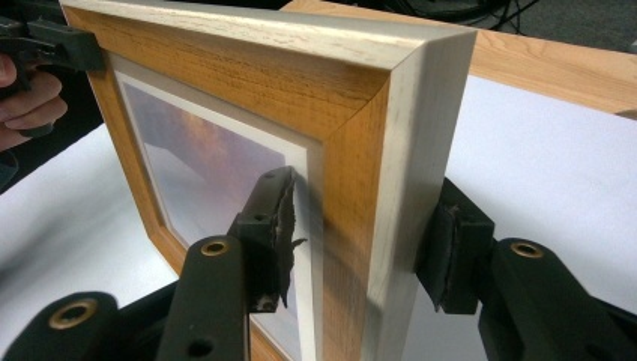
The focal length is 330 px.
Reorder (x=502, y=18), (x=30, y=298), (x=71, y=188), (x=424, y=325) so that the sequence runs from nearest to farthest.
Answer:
(x=424, y=325) → (x=30, y=298) → (x=71, y=188) → (x=502, y=18)

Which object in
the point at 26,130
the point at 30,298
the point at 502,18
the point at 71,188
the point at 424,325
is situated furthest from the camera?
the point at 502,18

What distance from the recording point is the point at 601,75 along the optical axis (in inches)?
11.22

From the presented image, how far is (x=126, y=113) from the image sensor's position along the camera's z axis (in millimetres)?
233

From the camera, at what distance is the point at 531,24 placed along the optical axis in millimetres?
1293

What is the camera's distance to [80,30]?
201 millimetres

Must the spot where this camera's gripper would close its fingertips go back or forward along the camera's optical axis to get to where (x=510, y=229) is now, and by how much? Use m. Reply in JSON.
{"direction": "forward", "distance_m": 0.100}

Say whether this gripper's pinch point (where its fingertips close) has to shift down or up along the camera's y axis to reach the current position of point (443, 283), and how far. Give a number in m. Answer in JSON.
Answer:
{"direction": "down", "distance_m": 0.019}

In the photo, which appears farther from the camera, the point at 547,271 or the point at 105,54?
the point at 105,54

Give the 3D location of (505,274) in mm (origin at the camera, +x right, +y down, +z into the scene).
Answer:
(38, 19, 65)

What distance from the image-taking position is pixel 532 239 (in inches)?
8.02

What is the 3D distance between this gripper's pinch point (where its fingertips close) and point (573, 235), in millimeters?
172

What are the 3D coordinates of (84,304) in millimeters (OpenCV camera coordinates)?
(-42, 22, 58)

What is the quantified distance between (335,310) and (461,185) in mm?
175

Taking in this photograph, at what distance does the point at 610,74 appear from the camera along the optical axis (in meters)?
0.28

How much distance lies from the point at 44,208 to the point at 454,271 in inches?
20.01

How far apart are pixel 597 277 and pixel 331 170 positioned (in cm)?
18.9

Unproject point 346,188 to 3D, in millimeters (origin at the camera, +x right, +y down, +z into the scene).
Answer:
(7, 2, 82)

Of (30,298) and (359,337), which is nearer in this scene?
(359,337)

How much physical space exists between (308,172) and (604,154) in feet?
0.78

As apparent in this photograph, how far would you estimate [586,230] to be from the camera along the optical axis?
0.646ft

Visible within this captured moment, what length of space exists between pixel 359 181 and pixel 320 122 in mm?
18

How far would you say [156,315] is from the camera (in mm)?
66

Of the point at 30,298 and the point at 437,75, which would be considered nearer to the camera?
the point at 437,75

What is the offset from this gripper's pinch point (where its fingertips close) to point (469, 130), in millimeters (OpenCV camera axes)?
(118, -48, 159)

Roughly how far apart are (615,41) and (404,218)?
1.50m

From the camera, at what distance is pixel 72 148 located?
1.610ft
